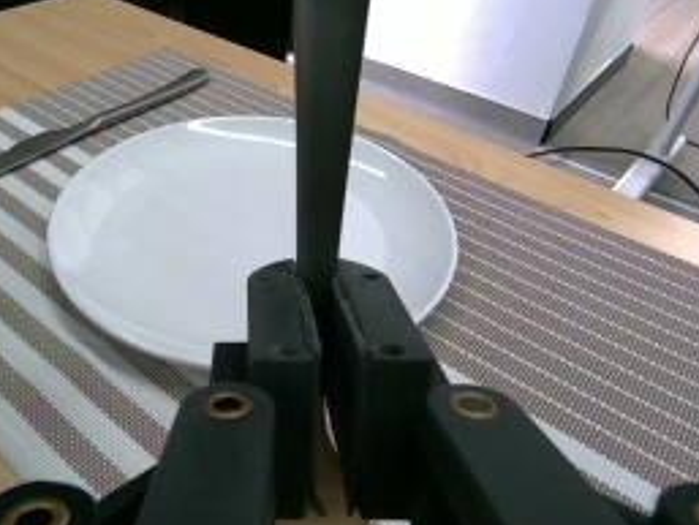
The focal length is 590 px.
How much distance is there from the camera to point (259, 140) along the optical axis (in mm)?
361

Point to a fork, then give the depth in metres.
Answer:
(327,115), 0.074 metres

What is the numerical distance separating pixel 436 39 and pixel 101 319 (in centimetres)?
165.8

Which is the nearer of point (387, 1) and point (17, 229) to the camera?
point (17, 229)

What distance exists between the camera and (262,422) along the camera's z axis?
0.219ft

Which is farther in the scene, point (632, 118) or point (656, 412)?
point (632, 118)

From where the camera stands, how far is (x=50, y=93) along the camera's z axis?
1.310ft

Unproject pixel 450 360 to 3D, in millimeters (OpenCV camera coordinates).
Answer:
(42, 42, 261)

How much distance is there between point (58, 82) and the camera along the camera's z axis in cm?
41.3

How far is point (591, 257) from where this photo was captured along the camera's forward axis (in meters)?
0.331

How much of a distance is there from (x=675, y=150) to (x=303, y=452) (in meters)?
1.865

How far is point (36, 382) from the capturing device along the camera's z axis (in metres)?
0.220

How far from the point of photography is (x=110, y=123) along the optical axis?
373 mm

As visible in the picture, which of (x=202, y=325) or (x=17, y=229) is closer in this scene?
(x=202, y=325)

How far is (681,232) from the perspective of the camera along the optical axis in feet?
1.185

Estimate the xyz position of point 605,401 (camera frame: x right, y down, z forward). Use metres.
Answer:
(0.103, 0.057, 0.258)

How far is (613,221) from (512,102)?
1.424 m
